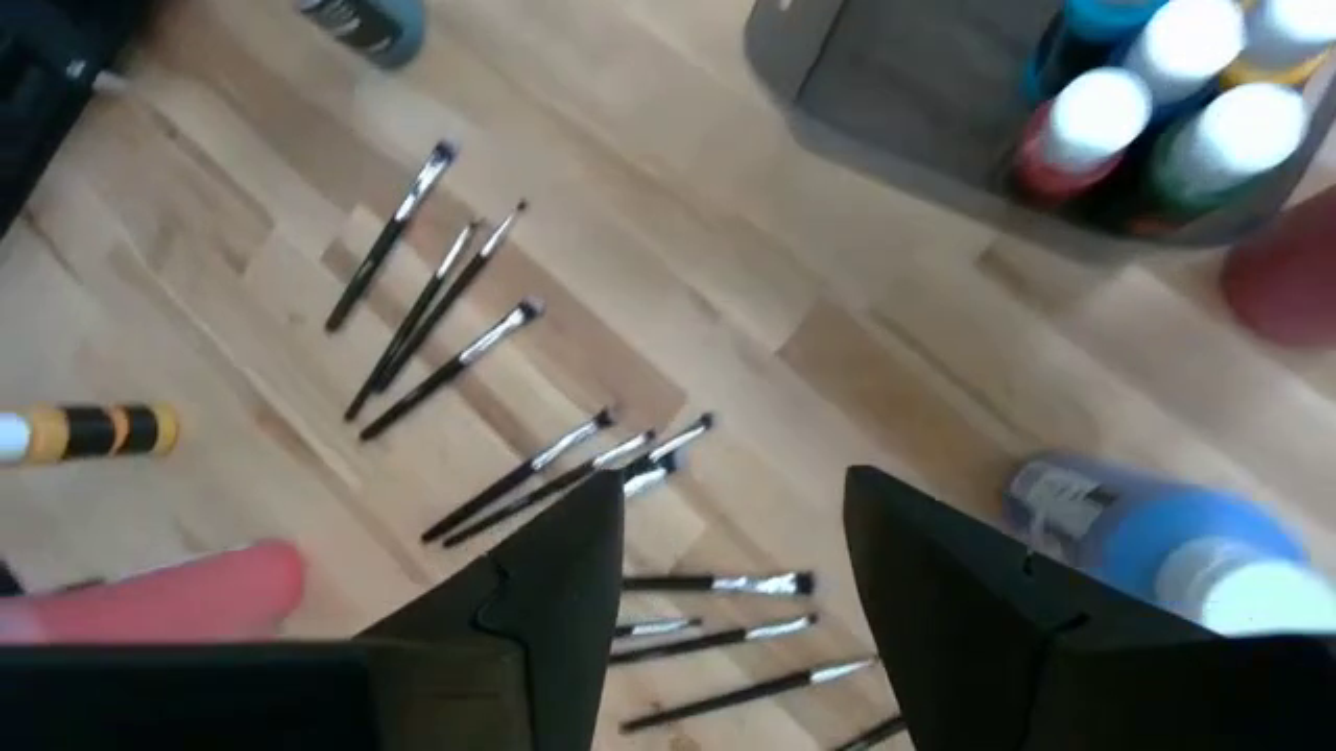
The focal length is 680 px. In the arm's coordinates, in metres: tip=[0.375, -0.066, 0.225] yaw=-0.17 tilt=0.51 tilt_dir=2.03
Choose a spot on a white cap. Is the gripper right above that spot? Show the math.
White cap: pixel (1249, 593)
Where the gripper would land: (854, 437)
Gap right in the picture ~ 0.097 m
Gap up in the picture ~ -0.029 m
Picture right, in the arm's axes = (cos(yaw), sin(yaw)) = (cos(-0.17), sin(-0.17)) = (0.986, -0.169)
Picture up, in the arm's axes = (-sin(yaw), cos(yaw)) = (0.169, 0.986)
Move = gap right * picture right + gap up * picture up = 0.097 * (0.986, -0.169) + (-0.029) * (0.169, 0.986) = (0.091, -0.045) m
Goal = tip + move = (0.375, -0.066) + (0.091, -0.045) = (0.466, -0.111) m
Distance to move = sqrt(0.091**2 + (-0.045)**2) = 0.102 m
Lined up (within 0.02 m)? 0.102 >= 0.02, so no
